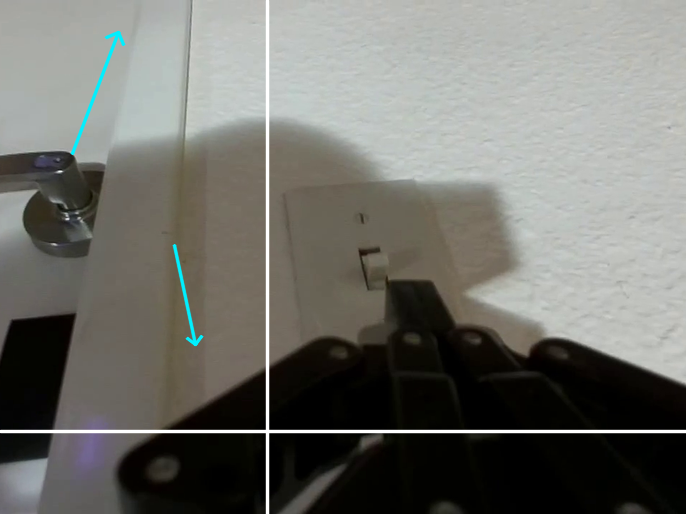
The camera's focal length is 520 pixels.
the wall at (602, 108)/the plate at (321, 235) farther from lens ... the wall
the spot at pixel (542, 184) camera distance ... 0.287 metres
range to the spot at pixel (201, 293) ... 0.224 metres
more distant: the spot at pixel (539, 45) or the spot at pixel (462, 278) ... the spot at pixel (539, 45)
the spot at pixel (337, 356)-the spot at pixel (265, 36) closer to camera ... the spot at pixel (337, 356)
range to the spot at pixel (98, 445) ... 0.174 metres
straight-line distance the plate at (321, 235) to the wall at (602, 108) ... 0.207 metres
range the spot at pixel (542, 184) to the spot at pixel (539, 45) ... 0.144 metres
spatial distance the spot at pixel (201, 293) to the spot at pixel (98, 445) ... 0.073 metres
